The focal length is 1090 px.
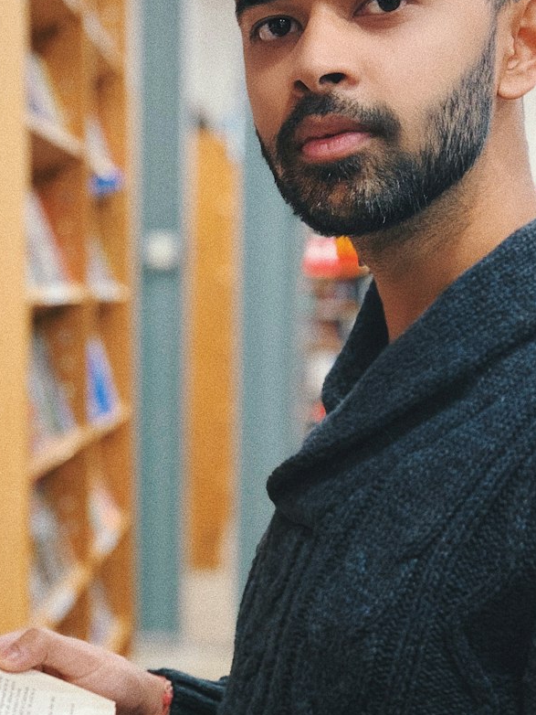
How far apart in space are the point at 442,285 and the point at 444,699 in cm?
36

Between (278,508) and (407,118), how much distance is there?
0.36 m

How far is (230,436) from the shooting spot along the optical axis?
627 centimetres

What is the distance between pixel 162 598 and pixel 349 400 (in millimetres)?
3620

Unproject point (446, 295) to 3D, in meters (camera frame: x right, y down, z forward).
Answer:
(0.14, -0.05, 0.87)

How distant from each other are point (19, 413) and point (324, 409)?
105 cm

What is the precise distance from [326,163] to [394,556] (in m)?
0.32

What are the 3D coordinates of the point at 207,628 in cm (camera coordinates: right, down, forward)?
(-26, 115, 460)

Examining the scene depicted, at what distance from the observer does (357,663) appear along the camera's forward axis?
803 millimetres

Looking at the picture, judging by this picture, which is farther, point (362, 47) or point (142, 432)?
point (142, 432)

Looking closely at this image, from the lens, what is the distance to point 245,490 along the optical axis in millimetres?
4174

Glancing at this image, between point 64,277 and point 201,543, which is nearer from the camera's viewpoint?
point 64,277

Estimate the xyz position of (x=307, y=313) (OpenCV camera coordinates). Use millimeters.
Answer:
(151, -170, 4192)

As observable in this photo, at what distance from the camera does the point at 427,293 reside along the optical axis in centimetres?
96

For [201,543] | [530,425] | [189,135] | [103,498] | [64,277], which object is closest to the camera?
[530,425]

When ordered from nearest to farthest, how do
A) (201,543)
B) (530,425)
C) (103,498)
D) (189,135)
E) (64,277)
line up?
(530,425)
(64,277)
(103,498)
(189,135)
(201,543)

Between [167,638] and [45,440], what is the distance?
191 cm

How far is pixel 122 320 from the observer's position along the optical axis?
13.4 ft

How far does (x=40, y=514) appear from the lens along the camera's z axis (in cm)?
276

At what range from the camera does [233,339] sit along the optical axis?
6352 mm

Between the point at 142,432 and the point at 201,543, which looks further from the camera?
the point at 201,543

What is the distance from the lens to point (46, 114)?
286cm

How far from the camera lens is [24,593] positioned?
206 centimetres
